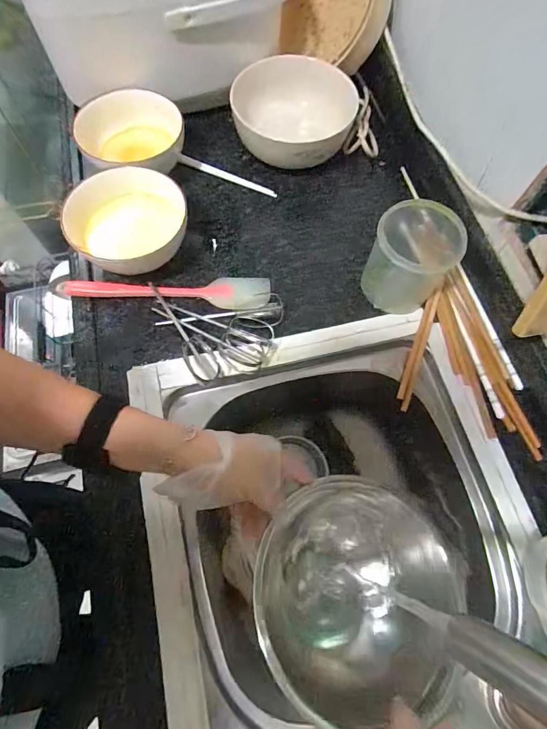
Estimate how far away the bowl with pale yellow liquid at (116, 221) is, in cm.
52.3
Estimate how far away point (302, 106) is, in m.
0.57
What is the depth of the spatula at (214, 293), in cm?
52.1
